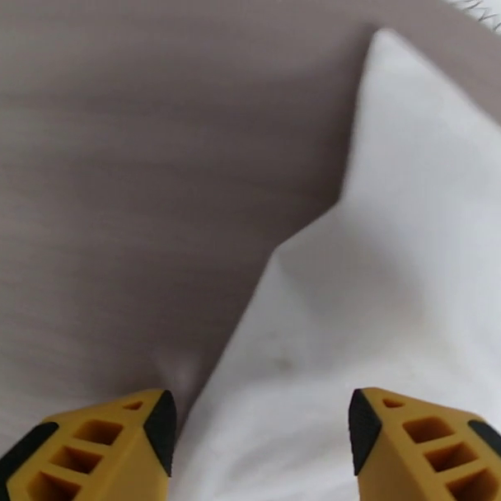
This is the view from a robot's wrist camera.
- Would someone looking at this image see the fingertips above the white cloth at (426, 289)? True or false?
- false
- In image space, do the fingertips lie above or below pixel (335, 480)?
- above
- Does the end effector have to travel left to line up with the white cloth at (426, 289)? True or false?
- false
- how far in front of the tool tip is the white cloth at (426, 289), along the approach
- about 2.9 centimeters
